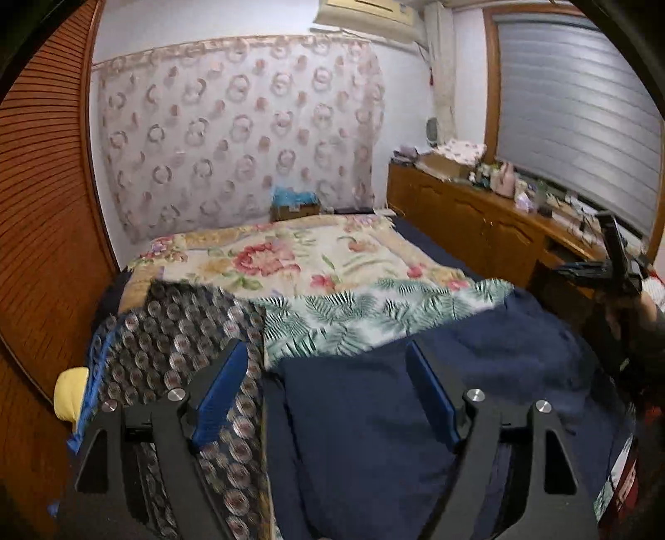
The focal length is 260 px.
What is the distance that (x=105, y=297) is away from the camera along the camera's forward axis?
2.194 feet

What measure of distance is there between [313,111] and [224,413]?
2.049 meters

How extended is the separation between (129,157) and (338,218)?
63.16 inches

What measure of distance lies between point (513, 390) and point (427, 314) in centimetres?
17.4

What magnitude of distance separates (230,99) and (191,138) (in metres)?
0.392

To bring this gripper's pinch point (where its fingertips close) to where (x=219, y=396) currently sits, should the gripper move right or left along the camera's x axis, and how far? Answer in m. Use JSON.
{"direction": "left", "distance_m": 0.036}

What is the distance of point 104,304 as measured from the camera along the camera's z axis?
0.637 metres

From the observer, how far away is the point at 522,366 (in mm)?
254

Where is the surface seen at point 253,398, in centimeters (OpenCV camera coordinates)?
(-5.3, 8.8, 17.2)

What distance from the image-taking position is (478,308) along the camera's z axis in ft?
1.235

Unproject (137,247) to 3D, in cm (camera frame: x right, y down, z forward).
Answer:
(-153.0, -27.2, 168.2)

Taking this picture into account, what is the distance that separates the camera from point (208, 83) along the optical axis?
1262mm

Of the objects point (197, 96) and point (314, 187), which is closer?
point (197, 96)

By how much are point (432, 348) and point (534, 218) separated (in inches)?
53.54

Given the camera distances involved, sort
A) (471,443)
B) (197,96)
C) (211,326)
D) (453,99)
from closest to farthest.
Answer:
(471,443) < (211,326) < (197,96) < (453,99)

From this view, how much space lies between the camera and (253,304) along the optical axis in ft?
0.833

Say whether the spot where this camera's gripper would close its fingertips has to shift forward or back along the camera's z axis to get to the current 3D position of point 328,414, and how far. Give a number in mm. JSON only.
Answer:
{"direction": "forward", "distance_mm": 91}

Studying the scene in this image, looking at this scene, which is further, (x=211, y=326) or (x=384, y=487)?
(x=211, y=326)

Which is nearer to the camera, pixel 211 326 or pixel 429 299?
pixel 211 326

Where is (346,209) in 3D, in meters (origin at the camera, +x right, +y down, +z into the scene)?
(0.183, -0.597, 2.115)

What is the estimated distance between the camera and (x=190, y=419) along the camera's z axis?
0.203ft

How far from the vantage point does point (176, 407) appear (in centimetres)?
6.3

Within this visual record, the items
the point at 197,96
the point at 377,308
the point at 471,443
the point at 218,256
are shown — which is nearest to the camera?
the point at 471,443

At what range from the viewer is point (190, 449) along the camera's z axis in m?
0.051

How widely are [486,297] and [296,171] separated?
70.31 inches

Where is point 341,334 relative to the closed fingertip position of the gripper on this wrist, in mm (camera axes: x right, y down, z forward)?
(22, 34, 197)

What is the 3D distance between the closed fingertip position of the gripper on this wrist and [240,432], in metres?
0.088
